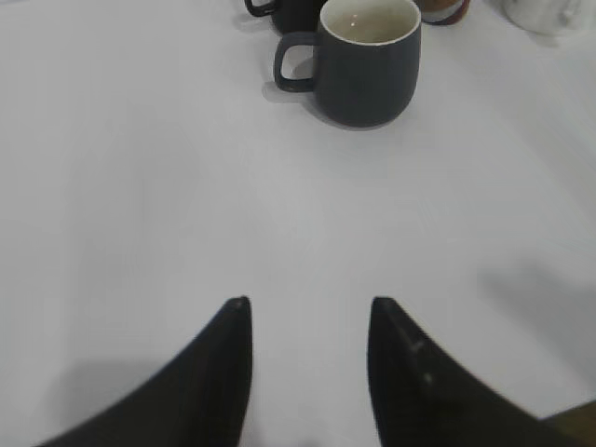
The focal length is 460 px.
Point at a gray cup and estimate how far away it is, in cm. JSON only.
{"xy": [365, 60], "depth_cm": 34.1}
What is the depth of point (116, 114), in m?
0.415
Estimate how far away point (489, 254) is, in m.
0.316
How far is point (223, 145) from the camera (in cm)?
38.8
